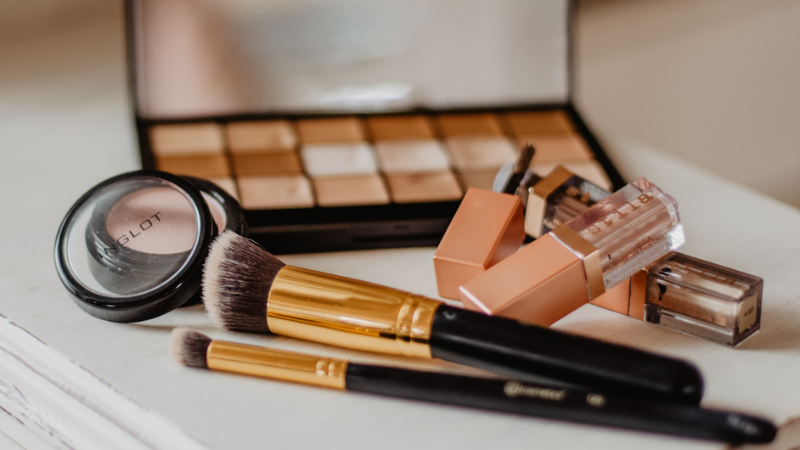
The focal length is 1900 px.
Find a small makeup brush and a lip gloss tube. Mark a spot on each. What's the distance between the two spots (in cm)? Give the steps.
Small makeup brush: at (469, 392), depth ≈ 49.7 cm
Lip gloss tube: at (581, 257), depth ≈ 52.0 cm
Offset in the image plane ≈ 4.8 cm
Depth offset = 52.0 - 49.7 = 2.3 cm
Total distance = √(offset in the image plane² + depth offset²) = √(4.8² + 2.3²) = 5.3 cm
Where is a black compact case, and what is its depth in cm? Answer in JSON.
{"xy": [352, 26], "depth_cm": 69.9}
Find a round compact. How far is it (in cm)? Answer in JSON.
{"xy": [141, 244], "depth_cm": 55.4}
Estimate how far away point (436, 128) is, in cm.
64.7
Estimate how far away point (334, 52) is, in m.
0.689
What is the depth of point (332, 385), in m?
0.510
